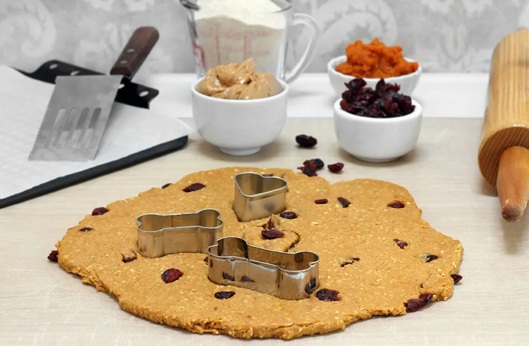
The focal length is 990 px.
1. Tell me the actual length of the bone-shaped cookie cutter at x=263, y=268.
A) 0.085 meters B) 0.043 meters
A)
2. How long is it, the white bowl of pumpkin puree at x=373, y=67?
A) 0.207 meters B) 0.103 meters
B)
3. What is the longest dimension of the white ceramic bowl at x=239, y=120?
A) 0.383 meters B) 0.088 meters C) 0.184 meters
B)
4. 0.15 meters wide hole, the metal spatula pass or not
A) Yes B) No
A)
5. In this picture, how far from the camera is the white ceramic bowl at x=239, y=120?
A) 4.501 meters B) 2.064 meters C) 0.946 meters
C)
